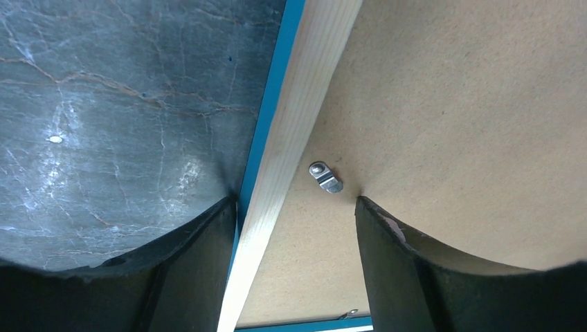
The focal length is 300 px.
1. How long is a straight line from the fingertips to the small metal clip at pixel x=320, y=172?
About 23mm.
